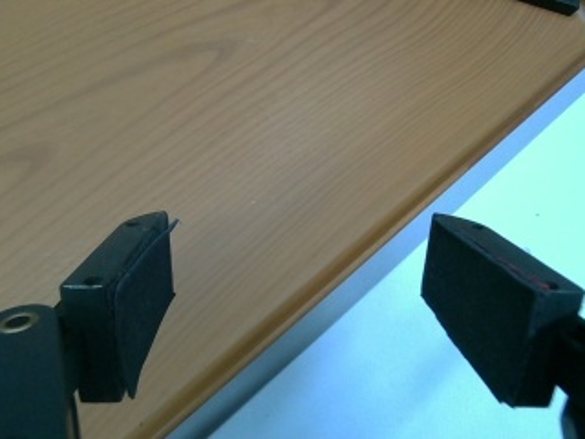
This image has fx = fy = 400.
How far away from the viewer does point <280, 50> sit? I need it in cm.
roughly 19.6 centimetres
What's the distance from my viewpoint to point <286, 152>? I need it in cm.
roughly 17.1 centimetres
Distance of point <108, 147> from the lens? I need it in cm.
roughly 16.4 centimetres
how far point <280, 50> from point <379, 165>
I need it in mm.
roughly 78 millimetres
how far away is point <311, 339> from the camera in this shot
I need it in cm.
roughly 14.1 centimetres
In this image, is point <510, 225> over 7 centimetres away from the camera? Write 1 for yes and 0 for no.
1
